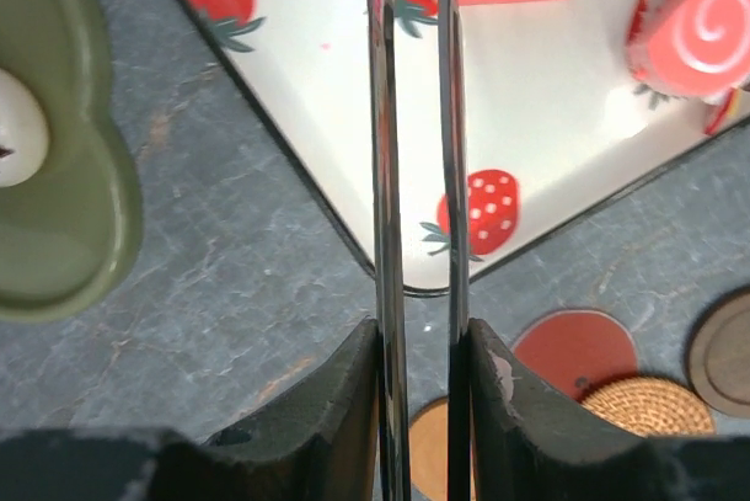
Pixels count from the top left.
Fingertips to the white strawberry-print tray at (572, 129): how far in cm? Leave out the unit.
18.8

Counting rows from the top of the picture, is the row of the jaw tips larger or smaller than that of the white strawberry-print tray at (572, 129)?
larger

